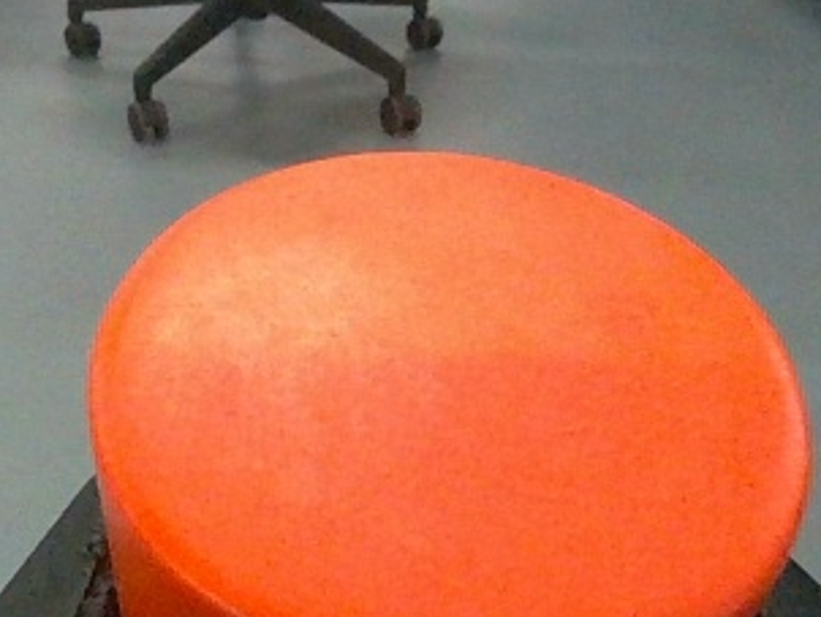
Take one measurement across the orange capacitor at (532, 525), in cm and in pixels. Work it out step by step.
Real size ≈ 4.0 cm
Edges: (107, 525), (800, 525)
Size in pixels = 800 - 107 = 693 px
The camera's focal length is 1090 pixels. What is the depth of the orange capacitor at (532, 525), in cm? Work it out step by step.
Distance = focal length * real size / size in pixels = 1090 * 4.0 / 693 = 6.3 cm
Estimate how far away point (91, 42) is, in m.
1.807
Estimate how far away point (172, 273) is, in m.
0.071
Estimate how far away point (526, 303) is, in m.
0.068
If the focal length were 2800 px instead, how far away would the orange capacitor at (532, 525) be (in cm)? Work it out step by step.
Distance = focal length * real size / size in pixels = 2800 * 4.0 / 693 = 16.2 cm
